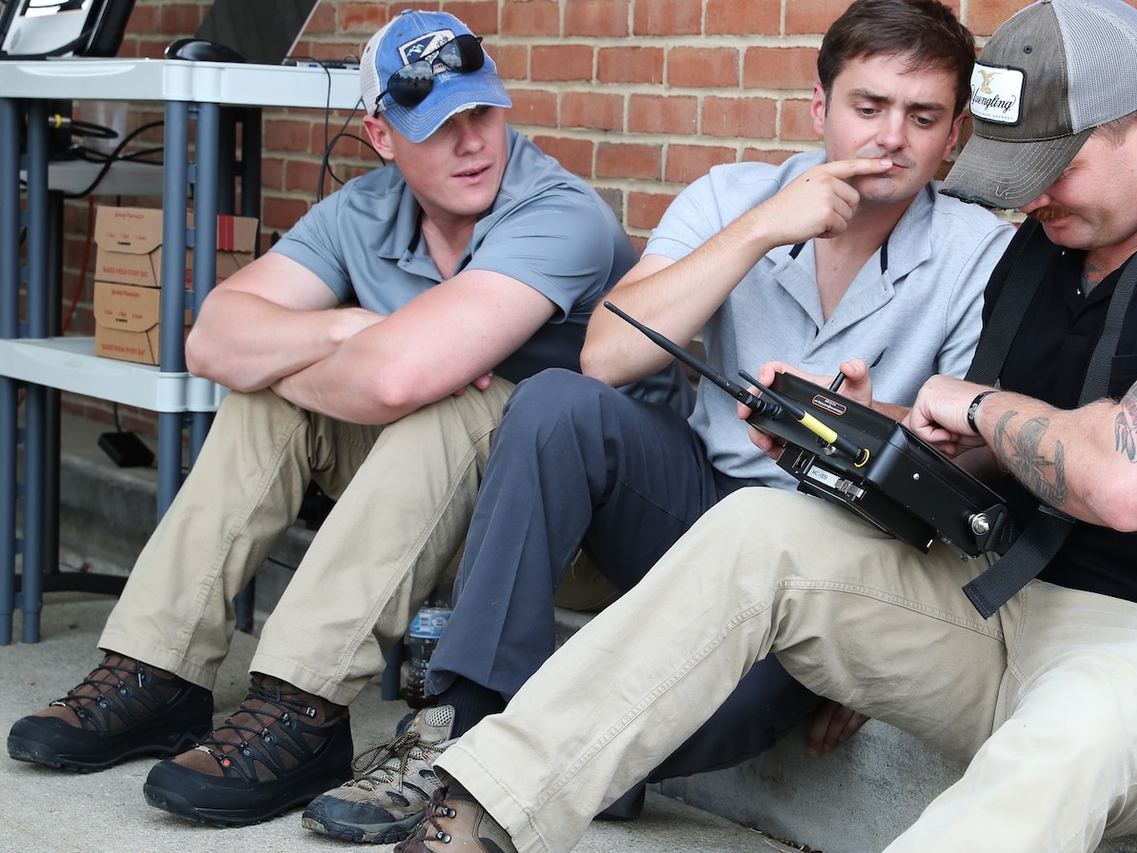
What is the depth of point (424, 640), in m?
3.227
